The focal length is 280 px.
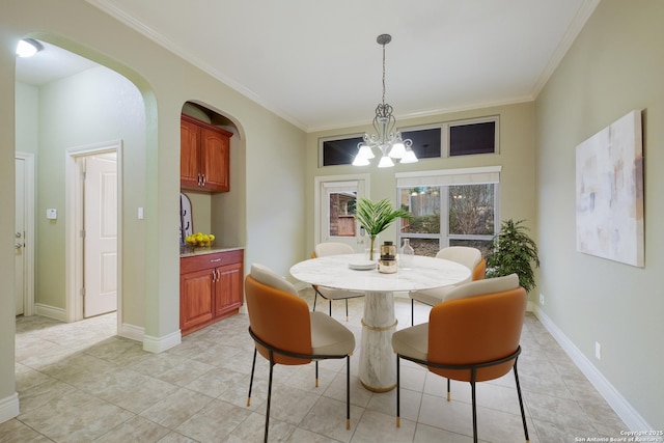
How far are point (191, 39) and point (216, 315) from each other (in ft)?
9.36

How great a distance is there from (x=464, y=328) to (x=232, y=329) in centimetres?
265

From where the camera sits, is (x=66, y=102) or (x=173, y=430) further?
(x=66, y=102)

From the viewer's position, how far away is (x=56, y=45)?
202 centimetres

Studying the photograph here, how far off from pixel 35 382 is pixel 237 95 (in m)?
3.24

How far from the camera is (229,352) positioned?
2.63 meters

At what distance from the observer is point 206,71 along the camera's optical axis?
10.0 ft

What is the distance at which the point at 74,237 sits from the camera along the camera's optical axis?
329 cm

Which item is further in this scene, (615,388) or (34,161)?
(34,161)

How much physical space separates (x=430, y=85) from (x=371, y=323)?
116 inches

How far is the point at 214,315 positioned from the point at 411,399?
232cm

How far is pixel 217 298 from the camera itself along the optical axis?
10.8 feet

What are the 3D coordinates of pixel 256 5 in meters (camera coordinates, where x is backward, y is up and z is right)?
(-2.21, 1.67, -0.58)

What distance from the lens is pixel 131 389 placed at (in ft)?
6.70

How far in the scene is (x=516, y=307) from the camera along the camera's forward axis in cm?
130

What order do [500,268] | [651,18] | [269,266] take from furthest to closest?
[269,266] > [500,268] > [651,18]

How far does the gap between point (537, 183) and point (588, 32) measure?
1.85 m

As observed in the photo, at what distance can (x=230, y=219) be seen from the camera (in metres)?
3.75

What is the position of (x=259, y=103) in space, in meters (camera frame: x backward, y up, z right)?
(-3.87, 1.60, -0.98)

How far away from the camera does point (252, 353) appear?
257 cm

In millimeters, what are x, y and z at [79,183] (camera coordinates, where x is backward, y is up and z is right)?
(-3309, 446, -2934)

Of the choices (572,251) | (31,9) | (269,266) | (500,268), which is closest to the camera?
(31,9)

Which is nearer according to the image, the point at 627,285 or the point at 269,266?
the point at 627,285
